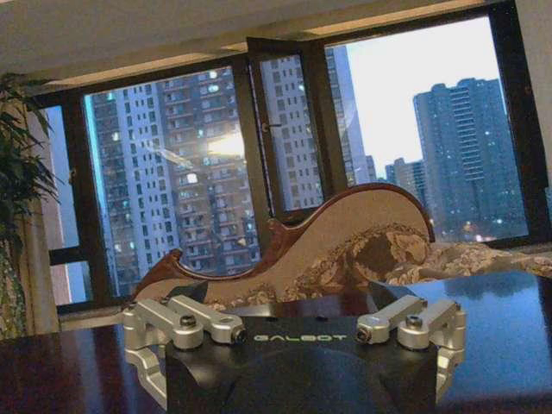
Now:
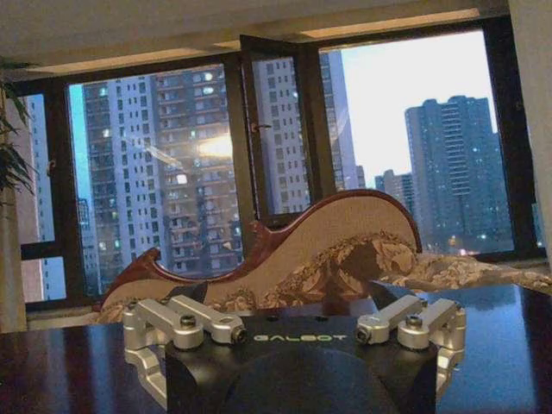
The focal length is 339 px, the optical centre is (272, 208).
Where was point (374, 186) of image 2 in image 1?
[385, 175]
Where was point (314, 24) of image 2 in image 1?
[318, 22]
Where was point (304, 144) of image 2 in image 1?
[314, 137]
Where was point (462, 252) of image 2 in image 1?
[478, 238]
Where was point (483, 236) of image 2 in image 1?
[499, 221]
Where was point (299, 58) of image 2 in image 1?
[305, 55]
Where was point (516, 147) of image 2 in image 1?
[526, 130]
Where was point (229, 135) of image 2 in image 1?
[240, 134]
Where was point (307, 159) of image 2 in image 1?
[317, 152]
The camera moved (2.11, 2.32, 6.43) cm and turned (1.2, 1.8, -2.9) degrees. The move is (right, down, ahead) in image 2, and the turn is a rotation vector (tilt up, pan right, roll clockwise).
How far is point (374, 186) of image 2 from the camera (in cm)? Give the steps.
In image 1: (385, 175)
Lens distortion: small
Corrected for the turn = (385, 175) rotated by (-1.2, -1.8, 2.9) degrees = (374, 188)
Parallax in y = 188 - 186 = 2 px, too small to triangulate
Estimated depth ~ 241.9 cm
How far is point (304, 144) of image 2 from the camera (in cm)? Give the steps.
In image 1: (314, 137)
Lens distortion: small
Corrected for the turn = (314, 137) rotated by (-1.2, -1.8, 2.9) degrees = (306, 147)
Parallax in y = 147 - 144 = 3 px, too small to triangulate
Estimated depth ~ 242.8 cm
